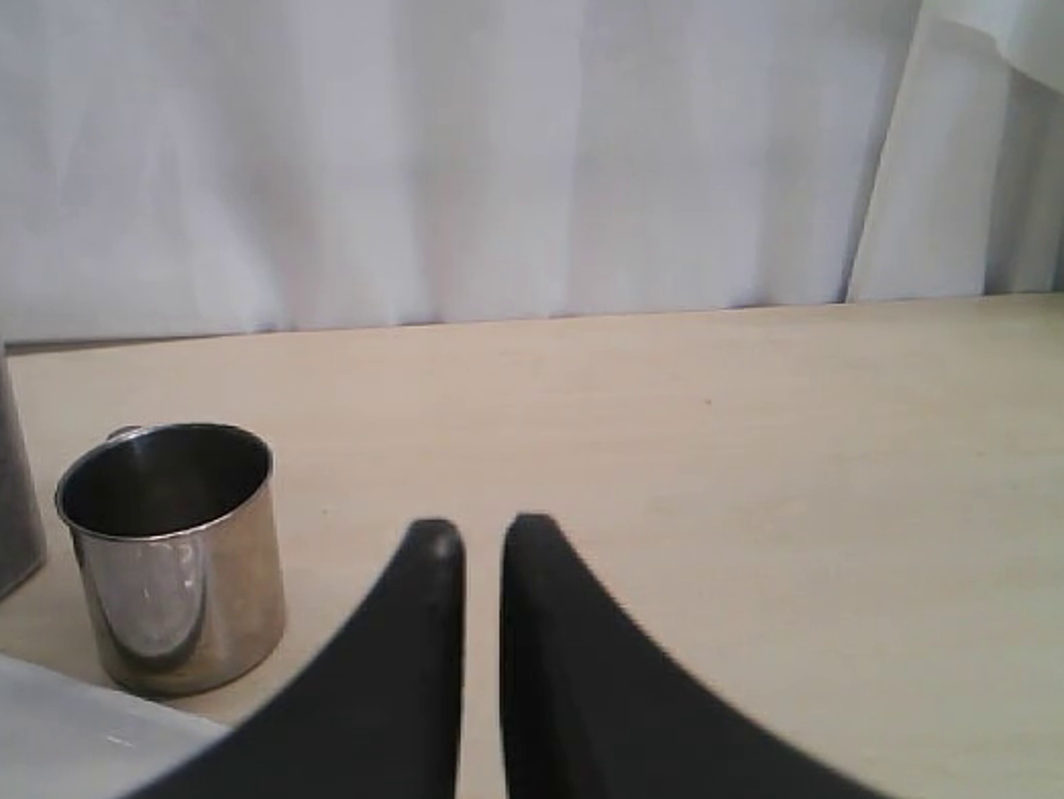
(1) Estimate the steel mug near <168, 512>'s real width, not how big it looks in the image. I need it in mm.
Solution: 75 mm
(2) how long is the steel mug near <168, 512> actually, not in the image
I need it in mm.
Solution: 110 mm
